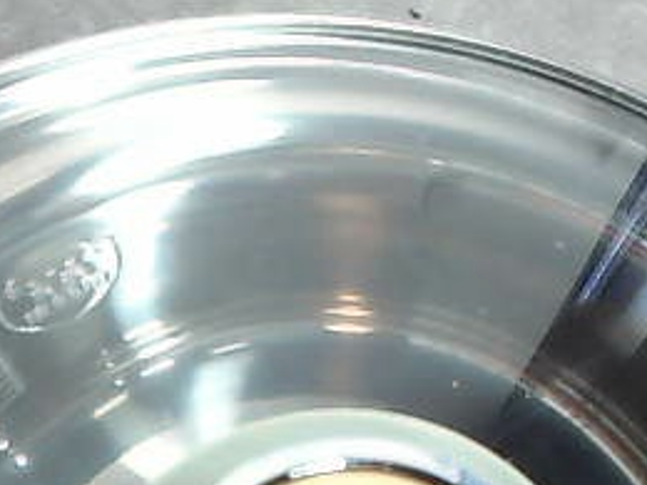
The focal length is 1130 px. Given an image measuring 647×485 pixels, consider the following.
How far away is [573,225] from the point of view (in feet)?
0.647

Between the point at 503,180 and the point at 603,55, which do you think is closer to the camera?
the point at 503,180

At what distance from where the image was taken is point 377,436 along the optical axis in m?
0.115

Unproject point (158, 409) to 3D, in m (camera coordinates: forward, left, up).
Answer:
(0.199, 0.029, -0.030)

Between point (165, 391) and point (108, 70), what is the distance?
5.6 cm

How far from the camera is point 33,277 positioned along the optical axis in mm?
192

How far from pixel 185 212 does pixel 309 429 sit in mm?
88

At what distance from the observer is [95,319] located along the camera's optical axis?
19.6 cm

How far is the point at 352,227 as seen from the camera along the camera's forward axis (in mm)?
200

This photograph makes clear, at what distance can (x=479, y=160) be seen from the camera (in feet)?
0.645

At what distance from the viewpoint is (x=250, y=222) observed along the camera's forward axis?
0.199 metres

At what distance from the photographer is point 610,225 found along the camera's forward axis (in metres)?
0.196

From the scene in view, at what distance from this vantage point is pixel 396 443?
0.113 m

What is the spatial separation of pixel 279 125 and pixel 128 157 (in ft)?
0.086

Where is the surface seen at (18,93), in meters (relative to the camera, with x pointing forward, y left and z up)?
(0.190, 0.050, 0.024)

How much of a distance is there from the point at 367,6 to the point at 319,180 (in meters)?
0.213

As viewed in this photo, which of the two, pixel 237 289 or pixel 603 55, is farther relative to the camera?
pixel 603 55

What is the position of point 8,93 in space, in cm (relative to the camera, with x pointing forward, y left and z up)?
(19.0, 5.1, 2.4)

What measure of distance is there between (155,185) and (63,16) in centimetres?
21.7

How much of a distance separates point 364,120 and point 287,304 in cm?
3.5
